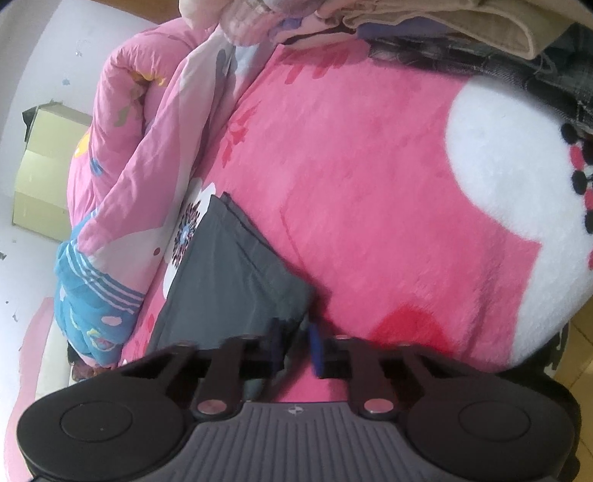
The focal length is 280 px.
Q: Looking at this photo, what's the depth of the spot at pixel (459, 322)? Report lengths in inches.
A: That's 4.0 in.
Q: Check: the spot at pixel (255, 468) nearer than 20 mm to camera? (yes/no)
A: No.
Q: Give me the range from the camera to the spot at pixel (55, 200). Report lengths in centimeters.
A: Close to 165.7 cm.
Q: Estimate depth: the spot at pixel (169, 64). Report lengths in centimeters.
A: The depth is 45.8 cm.
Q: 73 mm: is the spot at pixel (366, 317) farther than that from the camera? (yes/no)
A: Yes.
